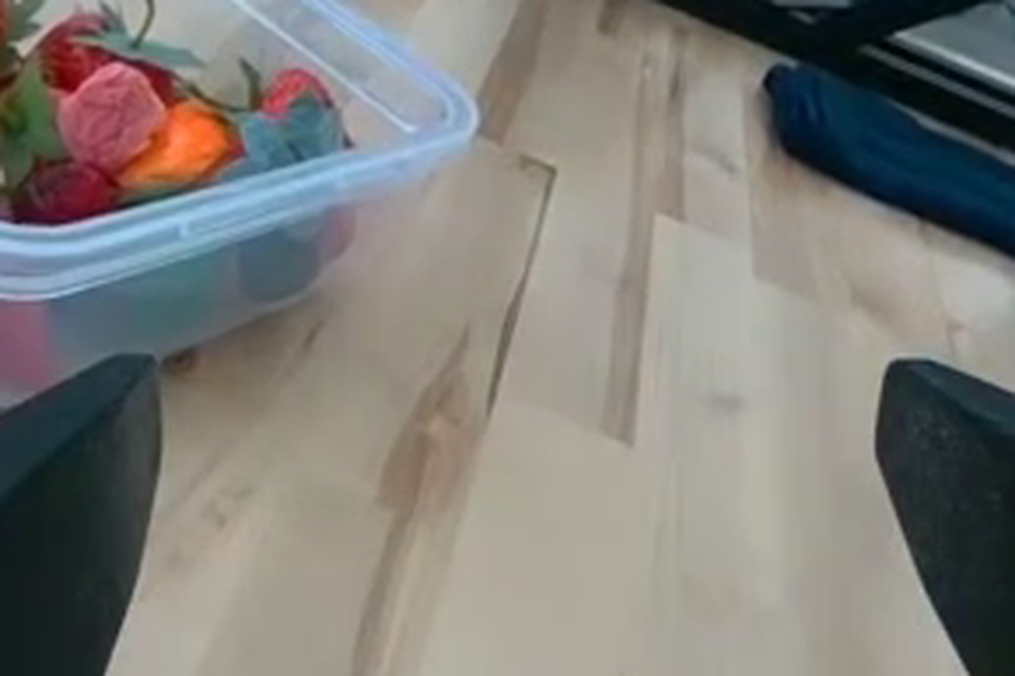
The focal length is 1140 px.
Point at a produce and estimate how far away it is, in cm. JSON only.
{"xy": [71, 120], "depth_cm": 31.1}
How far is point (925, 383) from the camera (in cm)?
10.0
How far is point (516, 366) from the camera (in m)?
0.36
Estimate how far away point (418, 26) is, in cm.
54.8
